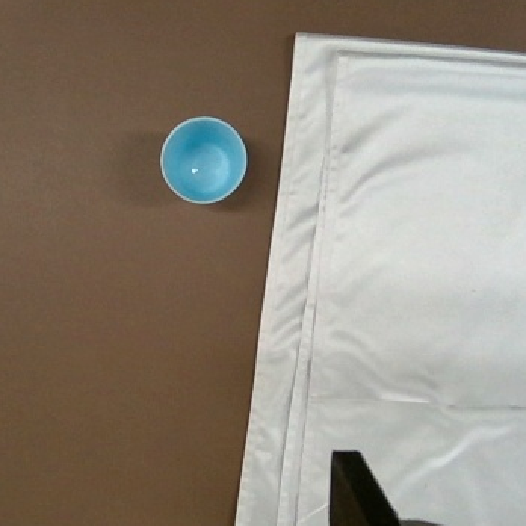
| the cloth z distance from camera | 60 cm |
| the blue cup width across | 8 cm |
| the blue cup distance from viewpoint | 60 cm |
